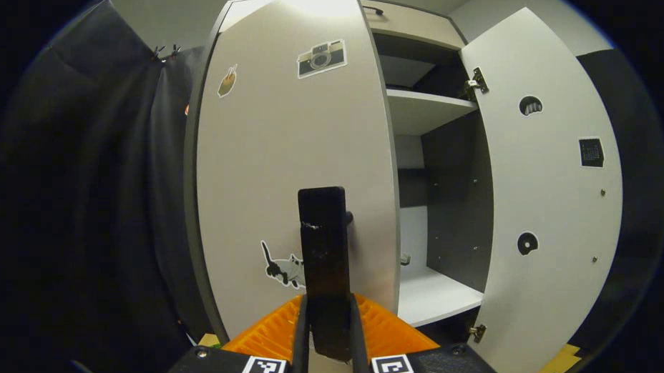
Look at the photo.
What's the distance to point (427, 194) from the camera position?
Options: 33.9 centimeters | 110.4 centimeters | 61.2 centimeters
61.2 centimeters
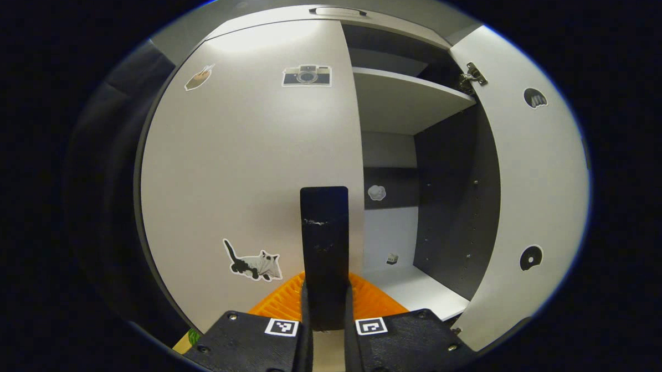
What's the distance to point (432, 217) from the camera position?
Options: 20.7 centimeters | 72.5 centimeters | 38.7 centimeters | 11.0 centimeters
38.7 centimeters
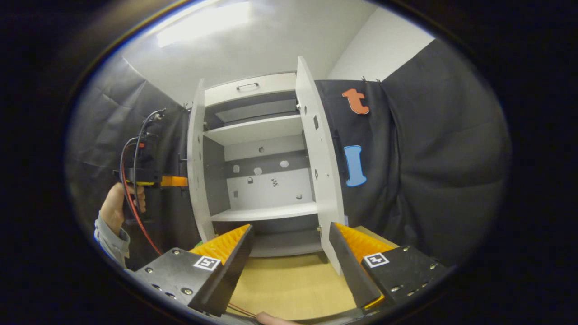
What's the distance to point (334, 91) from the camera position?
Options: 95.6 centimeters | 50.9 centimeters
95.6 centimeters
